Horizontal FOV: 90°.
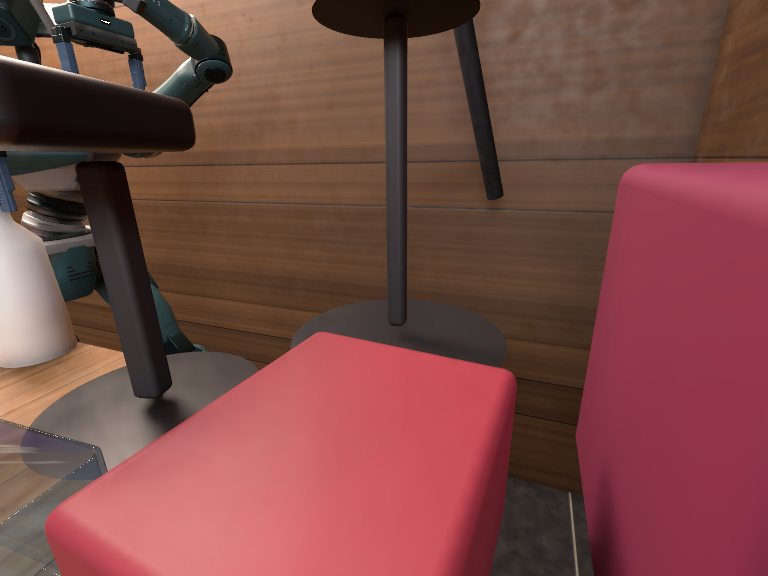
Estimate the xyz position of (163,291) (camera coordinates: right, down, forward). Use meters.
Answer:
(-0.962, 0.015, 1.668)

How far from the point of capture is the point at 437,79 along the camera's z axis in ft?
3.360

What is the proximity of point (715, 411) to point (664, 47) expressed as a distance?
1046 mm

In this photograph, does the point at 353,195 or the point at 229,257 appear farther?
the point at 229,257

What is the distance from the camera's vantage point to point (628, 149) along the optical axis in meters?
0.921

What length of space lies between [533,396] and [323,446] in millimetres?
1142

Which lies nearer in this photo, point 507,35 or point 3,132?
point 3,132

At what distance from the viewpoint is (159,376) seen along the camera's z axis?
46.9 centimetres

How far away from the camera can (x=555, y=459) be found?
123.8 centimetres

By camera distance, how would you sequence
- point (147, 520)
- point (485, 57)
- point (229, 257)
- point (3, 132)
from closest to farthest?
point (147, 520) < point (3, 132) < point (485, 57) < point (229, 257)

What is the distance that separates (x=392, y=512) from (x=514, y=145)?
3.350ft

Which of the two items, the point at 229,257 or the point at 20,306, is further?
the point at 229,257

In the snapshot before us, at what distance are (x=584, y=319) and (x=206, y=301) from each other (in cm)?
140.2

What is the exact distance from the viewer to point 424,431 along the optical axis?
0.216 metres

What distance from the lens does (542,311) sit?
3.642 ft

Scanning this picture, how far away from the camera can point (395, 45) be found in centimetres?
50.6

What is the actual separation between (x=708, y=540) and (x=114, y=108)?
0.476m

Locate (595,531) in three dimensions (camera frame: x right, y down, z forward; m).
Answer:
(0.149, 0.171, 0.269)

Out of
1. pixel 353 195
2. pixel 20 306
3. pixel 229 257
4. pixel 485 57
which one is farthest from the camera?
pixel 229 257

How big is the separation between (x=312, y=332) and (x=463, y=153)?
0.685 metres

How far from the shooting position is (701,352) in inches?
5.56

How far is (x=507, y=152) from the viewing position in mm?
1017

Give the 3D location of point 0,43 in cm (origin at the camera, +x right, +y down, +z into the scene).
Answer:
(-78.8, -50.2, 78.5)
